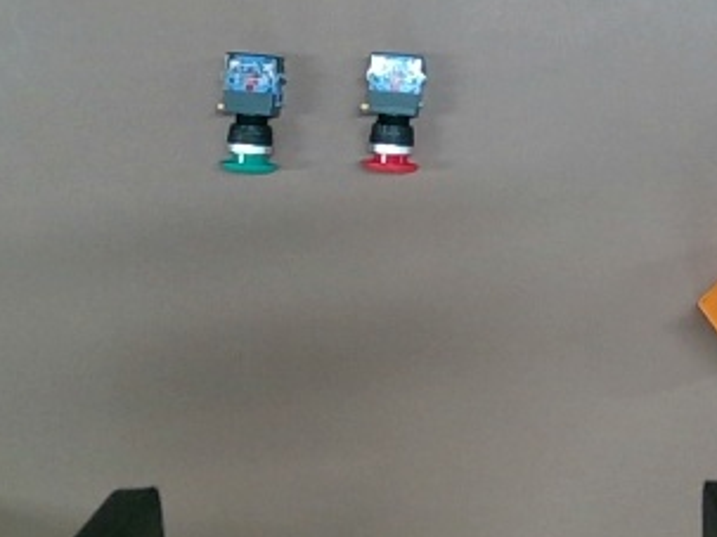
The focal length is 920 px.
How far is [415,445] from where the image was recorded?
683mm

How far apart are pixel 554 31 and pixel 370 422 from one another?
12.12 inches

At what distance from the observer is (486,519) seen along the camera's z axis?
68.9 cm

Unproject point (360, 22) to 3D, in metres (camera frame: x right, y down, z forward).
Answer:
(0.002, -0.167, 0.613)

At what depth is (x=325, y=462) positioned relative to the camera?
0.696 meters

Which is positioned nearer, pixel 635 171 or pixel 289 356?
pixel 635 171

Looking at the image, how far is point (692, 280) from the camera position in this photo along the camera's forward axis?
24.44 inches

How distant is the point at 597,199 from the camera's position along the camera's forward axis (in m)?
0.617

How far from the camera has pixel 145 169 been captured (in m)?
0.661

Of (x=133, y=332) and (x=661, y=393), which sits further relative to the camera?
(x=133, y=332)

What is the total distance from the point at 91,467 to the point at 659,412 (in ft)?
1.365

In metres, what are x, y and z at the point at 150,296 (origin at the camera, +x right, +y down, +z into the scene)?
(-0.145, 0.018, 0.684)

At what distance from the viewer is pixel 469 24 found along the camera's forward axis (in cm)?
60.2

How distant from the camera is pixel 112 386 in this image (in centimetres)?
70.5

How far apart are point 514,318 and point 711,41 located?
0.771ft

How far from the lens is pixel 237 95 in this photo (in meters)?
0.607

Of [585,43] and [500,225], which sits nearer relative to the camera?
[585,43]

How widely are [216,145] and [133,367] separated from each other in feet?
0.572

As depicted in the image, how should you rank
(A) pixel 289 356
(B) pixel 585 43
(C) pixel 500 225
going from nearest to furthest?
(B) pixel 585 43 < (C) pixel 500 225 < (A) pixel 289 356

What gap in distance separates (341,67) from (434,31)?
0.068 m

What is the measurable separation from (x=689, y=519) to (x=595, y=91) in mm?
323

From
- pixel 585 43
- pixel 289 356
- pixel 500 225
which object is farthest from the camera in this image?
pixel 289 356

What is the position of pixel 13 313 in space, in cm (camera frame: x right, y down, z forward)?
(-24.3, 2.9, 70.2)
